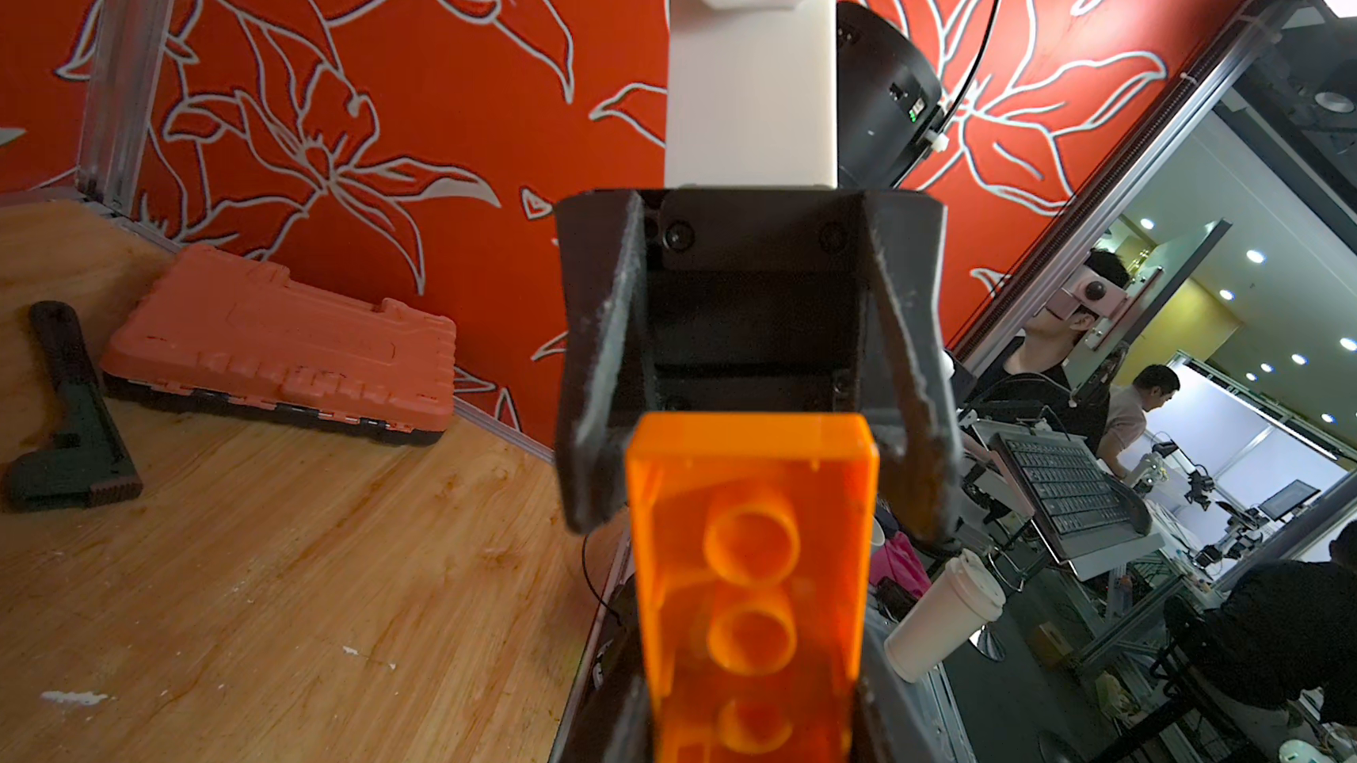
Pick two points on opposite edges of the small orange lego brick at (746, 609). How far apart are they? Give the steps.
True size ≈ 3.3 cm
Edges: (640, 609), (863, 611)
Size in pixels = √((863 - 640)² + (611 - 609)²) = 223 px
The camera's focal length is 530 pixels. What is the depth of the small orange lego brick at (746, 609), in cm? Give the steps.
Depth = focal length × true size / size in pixels = 530 × 3.3 / 223 = 7.8 cm
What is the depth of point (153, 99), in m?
0.64
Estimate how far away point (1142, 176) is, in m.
0.67
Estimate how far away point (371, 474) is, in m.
0.55
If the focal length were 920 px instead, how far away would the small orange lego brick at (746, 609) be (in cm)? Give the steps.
Depth = focal length × true size / size in pixels = 920 × 3.3 / 223 = 13.6 cm
